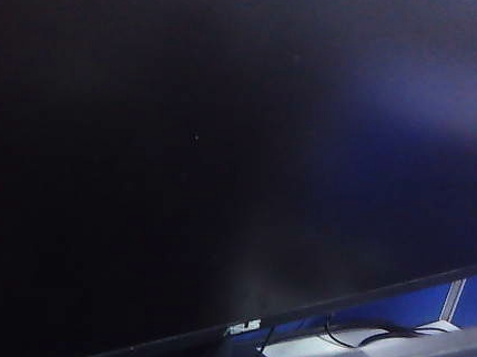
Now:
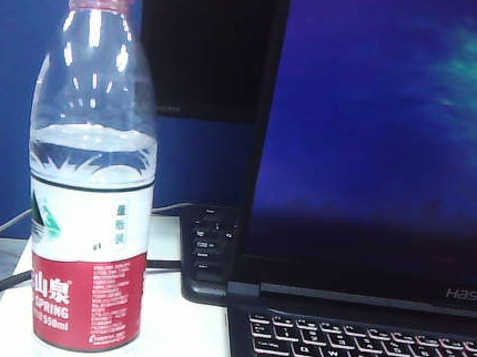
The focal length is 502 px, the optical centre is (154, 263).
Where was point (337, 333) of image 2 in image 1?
out of view
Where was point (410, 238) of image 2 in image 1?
out of view
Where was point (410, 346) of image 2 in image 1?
out of view
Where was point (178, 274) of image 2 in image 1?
out of view
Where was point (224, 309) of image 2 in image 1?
out of view
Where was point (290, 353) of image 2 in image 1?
out of view
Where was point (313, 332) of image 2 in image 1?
out of view
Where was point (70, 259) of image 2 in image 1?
out of view
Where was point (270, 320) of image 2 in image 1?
out of view
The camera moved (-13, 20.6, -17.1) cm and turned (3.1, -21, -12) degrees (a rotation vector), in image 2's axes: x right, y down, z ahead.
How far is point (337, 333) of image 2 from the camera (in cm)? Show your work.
Match in image 1: out of view, so can't triangulate
Depth ≈ 35.3 cm
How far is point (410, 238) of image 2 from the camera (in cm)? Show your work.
Match in image 1: out of view, so can't triangulate
Depth ≈ 36.6 cm
